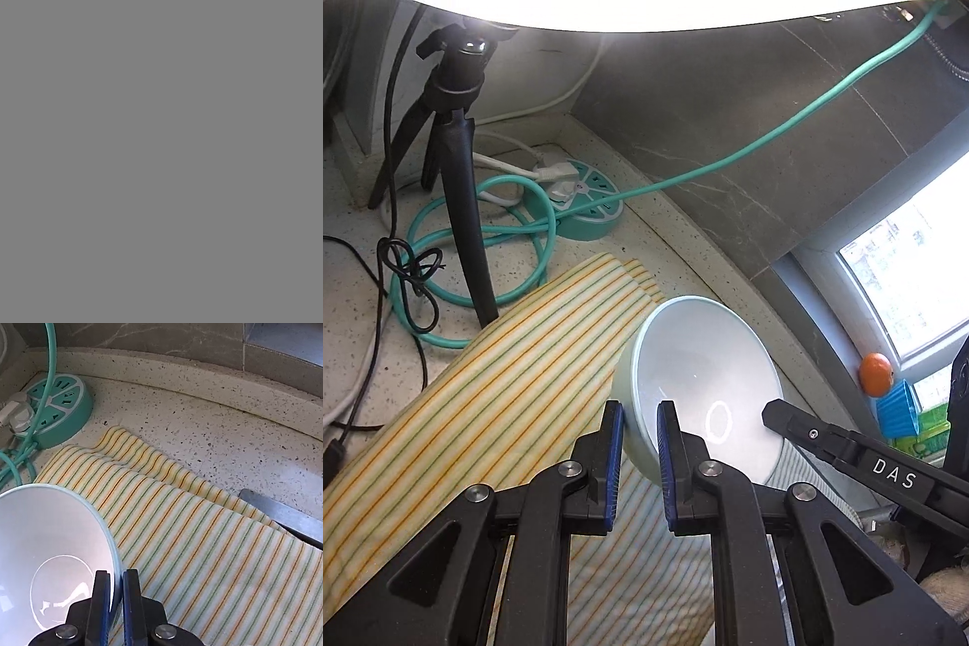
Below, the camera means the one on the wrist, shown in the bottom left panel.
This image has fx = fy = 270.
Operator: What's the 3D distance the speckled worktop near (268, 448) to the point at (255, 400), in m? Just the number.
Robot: 0.054
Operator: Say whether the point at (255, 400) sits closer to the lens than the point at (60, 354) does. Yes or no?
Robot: yes
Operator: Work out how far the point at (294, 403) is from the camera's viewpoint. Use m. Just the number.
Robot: 0.253
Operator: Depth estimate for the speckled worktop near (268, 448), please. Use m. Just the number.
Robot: 0.277
